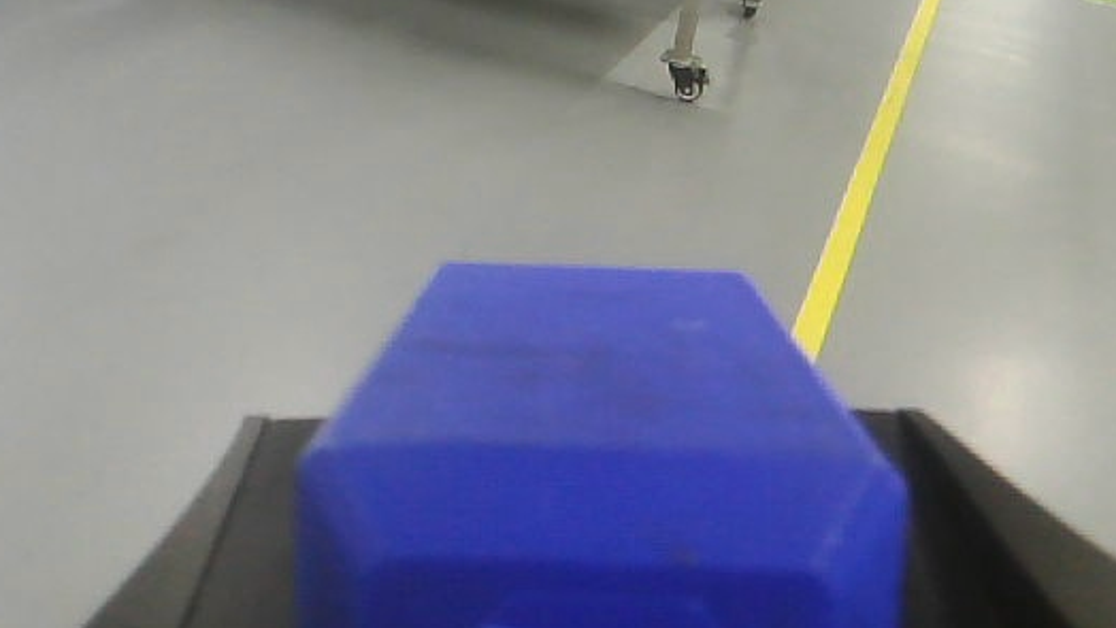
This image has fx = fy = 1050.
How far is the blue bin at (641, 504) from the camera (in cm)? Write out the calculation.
True size ~ 4.4 cm
Opposite edges: (299, 504), (906, 504)
Apparent size = 906 - 299 = 607 px
Distance = focal length * true size / apparent size = 1050 * 4.4 / 607 = 7.6 cm
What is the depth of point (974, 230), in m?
2.122
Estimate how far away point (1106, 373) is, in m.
1.765
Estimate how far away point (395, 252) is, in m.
1.878
